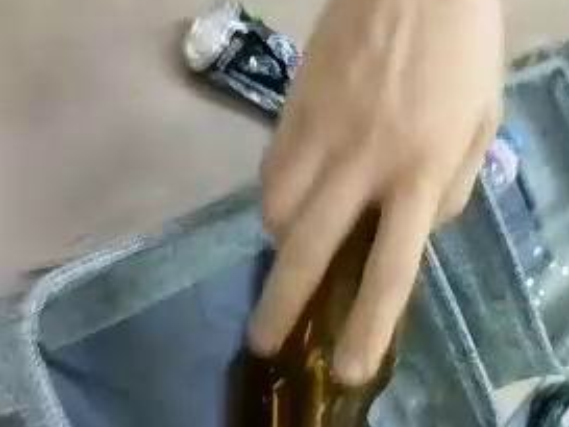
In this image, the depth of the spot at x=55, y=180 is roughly 409 mm.
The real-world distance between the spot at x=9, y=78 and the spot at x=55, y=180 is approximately 65 mm.
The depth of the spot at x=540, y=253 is 672 mm.
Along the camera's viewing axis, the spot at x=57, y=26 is 442 mm out.
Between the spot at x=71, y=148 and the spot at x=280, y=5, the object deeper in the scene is the spot at x=280, y=5.
